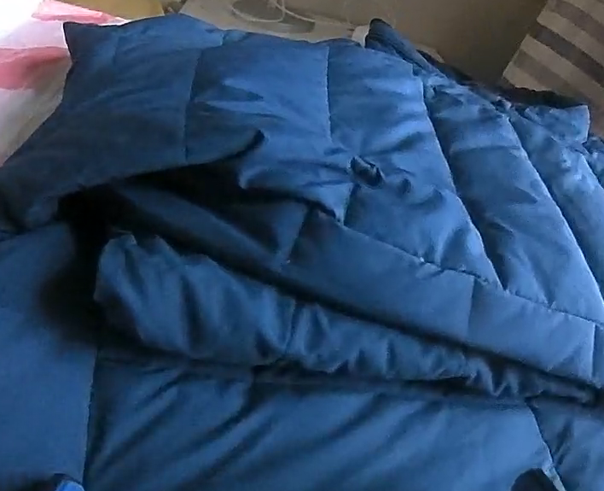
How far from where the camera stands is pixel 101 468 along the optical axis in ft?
0.370

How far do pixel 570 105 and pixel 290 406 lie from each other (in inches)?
14.81

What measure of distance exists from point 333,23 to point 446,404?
3.052 feet

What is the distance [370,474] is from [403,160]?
105 mm

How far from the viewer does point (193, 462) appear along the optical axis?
0.119 metres

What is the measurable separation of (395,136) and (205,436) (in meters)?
0.127

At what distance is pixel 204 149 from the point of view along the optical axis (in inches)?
5.52

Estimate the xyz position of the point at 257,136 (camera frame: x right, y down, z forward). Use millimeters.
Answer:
(-12, -31, 147)

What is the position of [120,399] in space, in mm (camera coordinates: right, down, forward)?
(-48, 39, 127)

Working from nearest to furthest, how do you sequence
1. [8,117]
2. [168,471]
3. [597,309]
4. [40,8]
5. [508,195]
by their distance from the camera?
[168,471], [597,309], [508,195], [8,117], [40,8]

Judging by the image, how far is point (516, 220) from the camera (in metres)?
0.178

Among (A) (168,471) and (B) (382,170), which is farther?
(B) (382,170)

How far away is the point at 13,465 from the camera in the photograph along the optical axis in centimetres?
9.8

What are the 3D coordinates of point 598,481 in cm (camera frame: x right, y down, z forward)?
(9.9, 7.3, 14.0)

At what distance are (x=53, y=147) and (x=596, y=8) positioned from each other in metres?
0.844

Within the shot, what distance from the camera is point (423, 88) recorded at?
25.5 centimetres

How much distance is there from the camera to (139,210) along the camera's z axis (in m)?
0.138

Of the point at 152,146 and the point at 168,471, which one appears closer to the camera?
the point at 168,471

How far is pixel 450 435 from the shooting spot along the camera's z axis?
0.461 feet

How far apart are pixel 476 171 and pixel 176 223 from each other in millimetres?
121

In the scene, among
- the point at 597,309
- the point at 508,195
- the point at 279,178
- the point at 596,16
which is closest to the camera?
the point at 279,178

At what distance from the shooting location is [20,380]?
0.380ft
